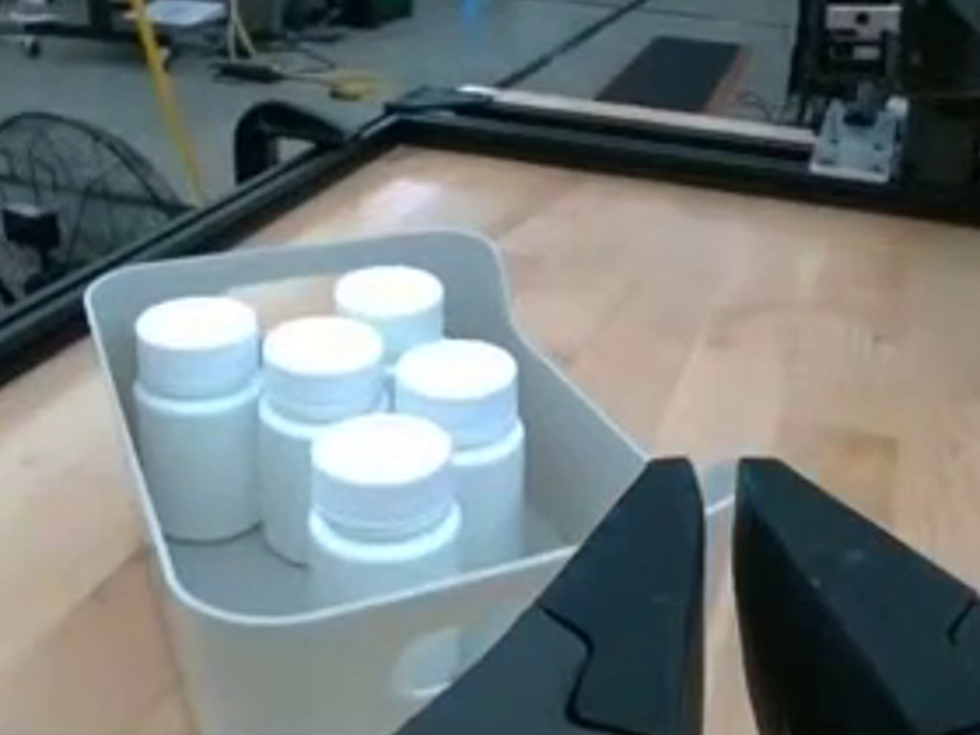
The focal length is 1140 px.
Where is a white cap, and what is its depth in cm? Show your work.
Pixel: (194, 330)
Endpoints: (138, 348), (257, 348)
Size in the image = 257 - 138 = 119 px
Real size ≈ 3.4 cm
Depth = focal length · real size / size in the image = 1140 · 3.4 / 119 = 32.6 cm
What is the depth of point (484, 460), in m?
0.334
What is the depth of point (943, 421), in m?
0.483
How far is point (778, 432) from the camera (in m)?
0.465
